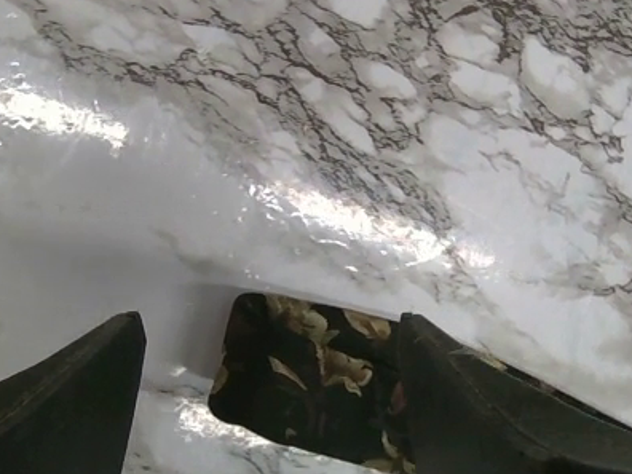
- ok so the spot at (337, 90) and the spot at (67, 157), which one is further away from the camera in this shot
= spot at (337, 90)
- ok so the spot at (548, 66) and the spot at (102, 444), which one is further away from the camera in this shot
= spot at (548, 66)
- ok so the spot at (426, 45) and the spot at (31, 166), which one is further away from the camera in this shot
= spot at (426, 45)
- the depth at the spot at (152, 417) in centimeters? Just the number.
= 20.5
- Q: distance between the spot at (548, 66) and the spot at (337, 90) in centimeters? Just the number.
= 9.2
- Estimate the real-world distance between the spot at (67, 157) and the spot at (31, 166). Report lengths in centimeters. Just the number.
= 1.1
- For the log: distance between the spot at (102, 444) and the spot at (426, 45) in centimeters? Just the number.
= 17.7
